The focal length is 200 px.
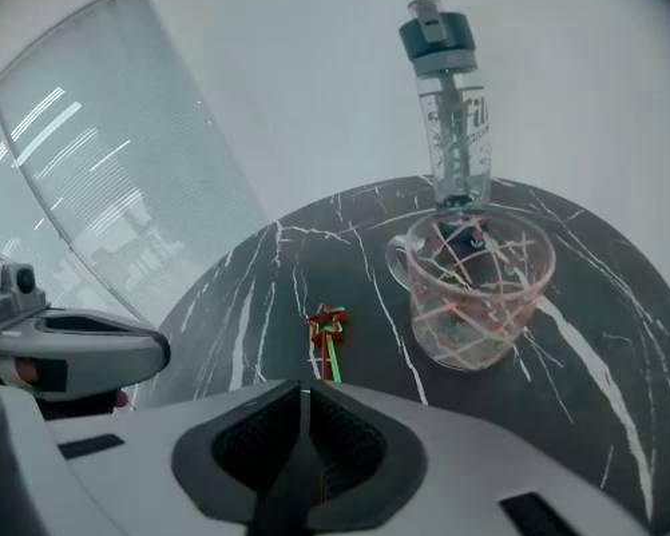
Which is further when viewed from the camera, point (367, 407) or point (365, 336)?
point (365, 336)

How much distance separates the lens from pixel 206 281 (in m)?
0.391

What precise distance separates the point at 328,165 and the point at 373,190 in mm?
419

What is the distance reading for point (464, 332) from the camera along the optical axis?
0.112m

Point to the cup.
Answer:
(476, 290)

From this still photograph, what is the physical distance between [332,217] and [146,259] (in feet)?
3.847

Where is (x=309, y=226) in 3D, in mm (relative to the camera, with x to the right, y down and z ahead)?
(-53, -88, 419)

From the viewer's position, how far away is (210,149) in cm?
90.4

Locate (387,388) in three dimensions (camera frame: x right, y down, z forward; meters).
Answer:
(0.043, 0.093, 0.141)

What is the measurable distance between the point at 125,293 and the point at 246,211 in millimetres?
929

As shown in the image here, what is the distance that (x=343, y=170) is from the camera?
30.41 inches

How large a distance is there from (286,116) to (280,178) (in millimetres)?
310

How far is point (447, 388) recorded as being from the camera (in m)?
0.127

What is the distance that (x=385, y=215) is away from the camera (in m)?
0.352

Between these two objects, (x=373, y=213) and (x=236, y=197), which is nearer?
(x=373, y=213)

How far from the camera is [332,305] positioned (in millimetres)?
227

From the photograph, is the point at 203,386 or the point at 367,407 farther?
the point at 203,386

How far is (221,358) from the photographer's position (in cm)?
20.8
